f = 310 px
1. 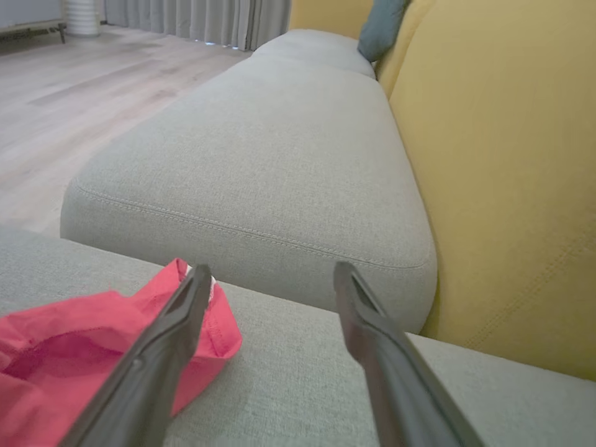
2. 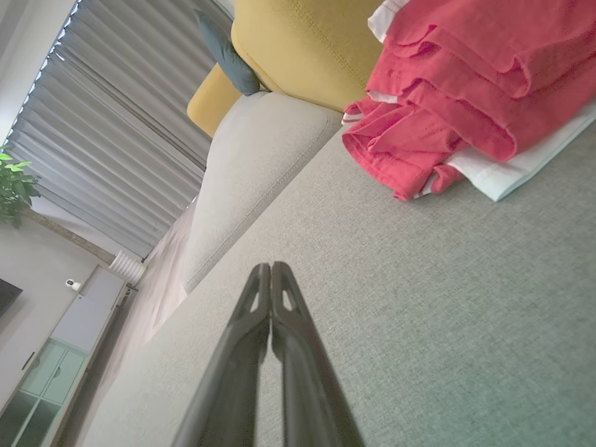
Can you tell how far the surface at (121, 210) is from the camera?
About 373.8 cm.
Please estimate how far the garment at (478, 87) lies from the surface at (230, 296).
About 28.9 cm.
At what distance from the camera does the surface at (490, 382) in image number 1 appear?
About 25.0 cm.
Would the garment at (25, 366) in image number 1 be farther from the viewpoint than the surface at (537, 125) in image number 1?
No.
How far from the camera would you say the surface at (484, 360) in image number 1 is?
About 27.9 cm.
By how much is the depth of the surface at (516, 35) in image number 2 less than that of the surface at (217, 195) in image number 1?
24.1 cm.
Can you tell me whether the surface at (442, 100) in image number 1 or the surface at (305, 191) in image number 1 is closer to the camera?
The surface at (305, 191) in image number 1.
